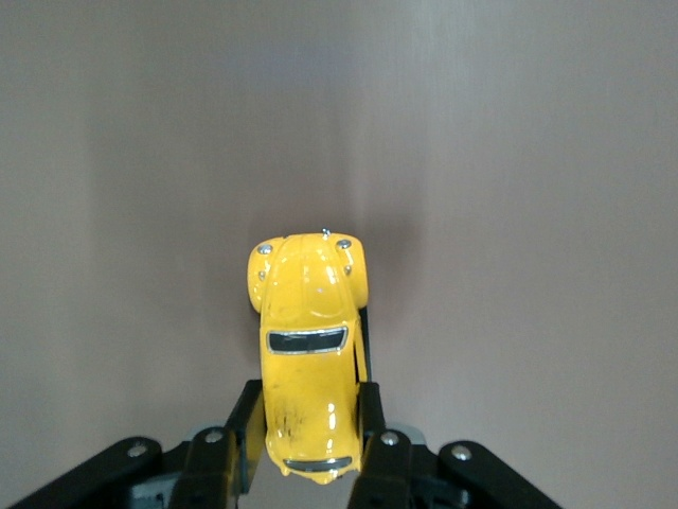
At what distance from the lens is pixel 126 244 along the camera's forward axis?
0.177m

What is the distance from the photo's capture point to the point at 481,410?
0.182m

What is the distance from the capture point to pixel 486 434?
0.184 m

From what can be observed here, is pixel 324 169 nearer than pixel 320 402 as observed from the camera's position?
No

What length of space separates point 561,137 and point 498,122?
0.089 feet

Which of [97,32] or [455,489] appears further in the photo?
[97,32]

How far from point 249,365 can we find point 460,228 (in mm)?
109

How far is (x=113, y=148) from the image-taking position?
17.2cm

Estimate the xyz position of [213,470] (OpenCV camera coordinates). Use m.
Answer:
(-0.032, 0.053, 0.101)

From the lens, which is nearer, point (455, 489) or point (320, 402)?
point (455, 489)

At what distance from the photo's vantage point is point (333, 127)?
0.170 meters

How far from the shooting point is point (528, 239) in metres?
0.173

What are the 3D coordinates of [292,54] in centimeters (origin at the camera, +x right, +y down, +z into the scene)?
(-2.0, -8.2, 16.7)

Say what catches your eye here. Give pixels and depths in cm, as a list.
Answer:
- yellow beetle car (307, 355): 14.5 cm

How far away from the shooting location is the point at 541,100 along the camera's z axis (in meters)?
0.167

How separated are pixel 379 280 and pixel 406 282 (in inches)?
0.45

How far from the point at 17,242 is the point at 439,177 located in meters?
0.185

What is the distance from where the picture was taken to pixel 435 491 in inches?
4.11
